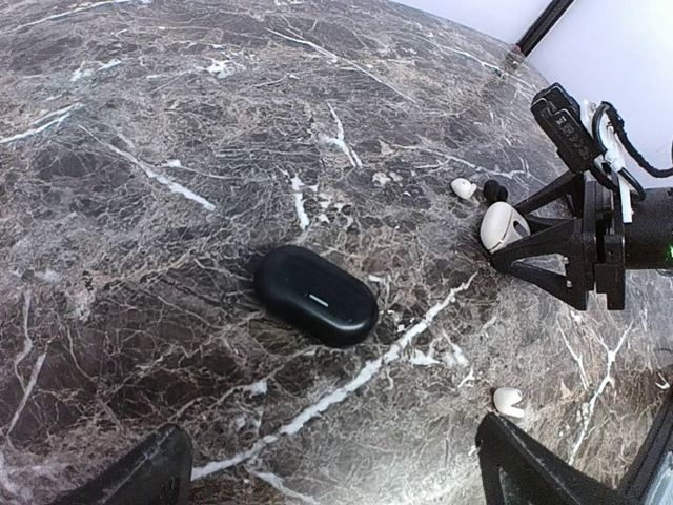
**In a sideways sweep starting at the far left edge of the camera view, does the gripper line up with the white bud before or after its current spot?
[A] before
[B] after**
B

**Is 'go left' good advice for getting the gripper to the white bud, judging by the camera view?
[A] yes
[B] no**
B

